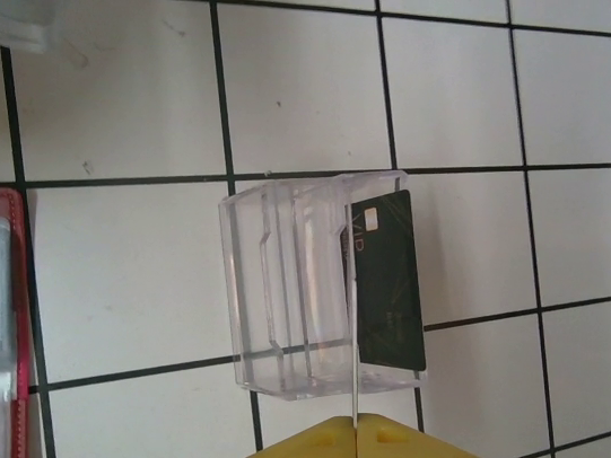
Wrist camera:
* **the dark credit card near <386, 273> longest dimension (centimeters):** 8.5
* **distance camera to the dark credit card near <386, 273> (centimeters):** 22.0
